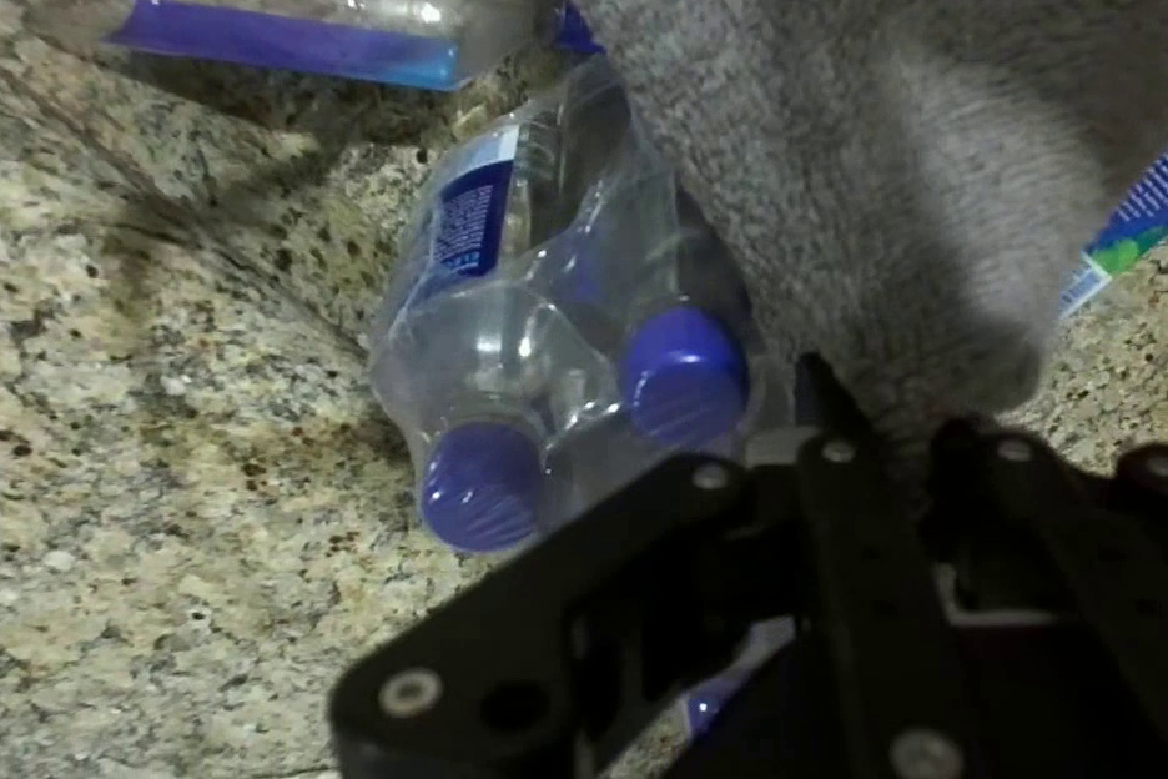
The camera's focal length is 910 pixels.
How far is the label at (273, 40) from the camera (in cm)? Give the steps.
Actual span ≈ 10.8 cm
Endpoints: (125, 22), (456, 64)
Apparent span = sqrt((456 - 125)^2 + (64 - 22)^2) = 334 px
Distance = focal length * actual span / apparent span = 910 * 10.8 / 334 = 29.4 cm
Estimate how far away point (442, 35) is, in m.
0.31
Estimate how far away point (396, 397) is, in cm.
25.9
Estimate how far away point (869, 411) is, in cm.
14.4
